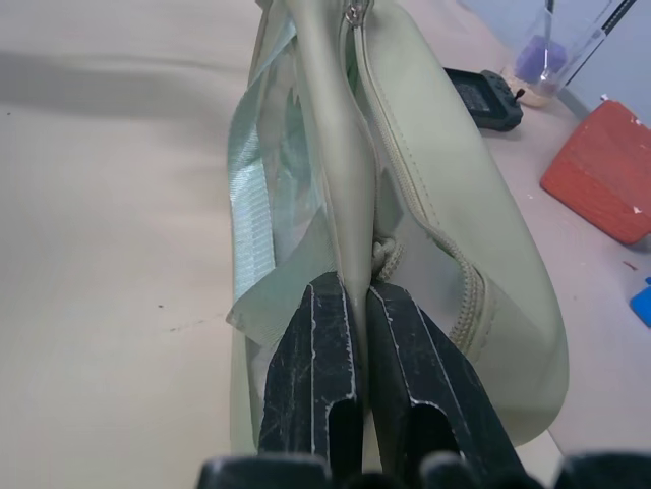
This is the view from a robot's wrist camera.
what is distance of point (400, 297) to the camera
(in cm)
Roughly 8.2 cm.

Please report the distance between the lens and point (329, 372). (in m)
Looks like 0.063 m.

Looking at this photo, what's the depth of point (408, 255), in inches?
I'd say 4.1 in.

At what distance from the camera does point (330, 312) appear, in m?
0.076 m.

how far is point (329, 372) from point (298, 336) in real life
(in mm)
It comes to 10 mm.

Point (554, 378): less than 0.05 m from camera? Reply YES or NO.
NO.

